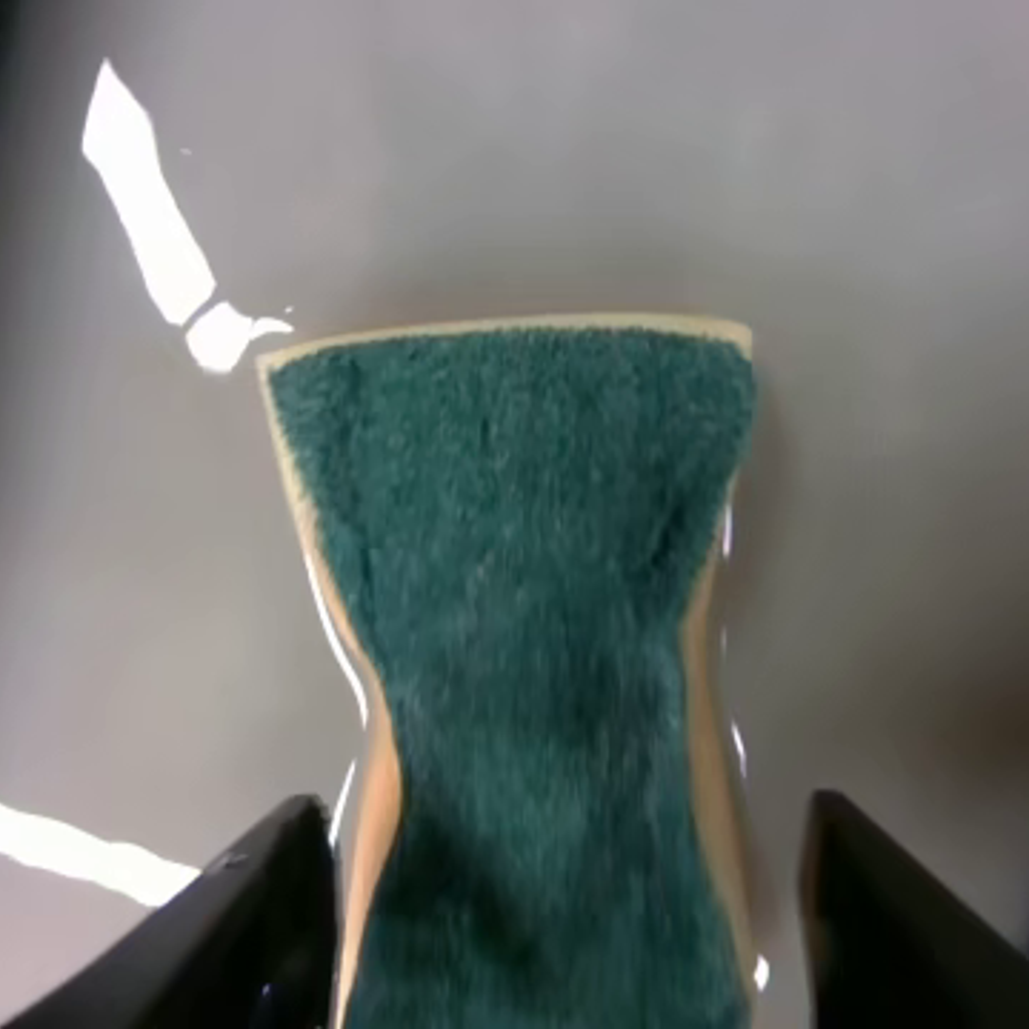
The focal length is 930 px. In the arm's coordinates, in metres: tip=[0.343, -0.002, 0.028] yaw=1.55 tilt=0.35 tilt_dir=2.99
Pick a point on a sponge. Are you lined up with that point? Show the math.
Sponge: pixel (507, 453)
Where the gripper would land: (557, 811)
Offset right in the picture ≈ -0.006 m
Offset up in the picture ≈ 0.040 m
Picture right, in the arm's axes = (cos(yaw), sin(yaw)) = (cos(1.55), sin(1.55)) = (0.021, 1.000)
Picture up, in the arm's axes = (-sin(yaw), cos(yaw)) = (-1.000, 0.021)
Move = offset right × picture right + offset up × picture up = -0.006 × (0.021, 1.000) + 0.040 × (-1.000, 0.021) = (-0.040, -0.005) m
Goal = tip + move = (0.343, -0.002) + (-0.040, -0.005) = (0.303, -0.007) m
Distance to move = √((-0.040)² + (-0.005)²) = 0.040 m
Lined up (within 0.02 m)? 0.040 ≥ 0.02, so no
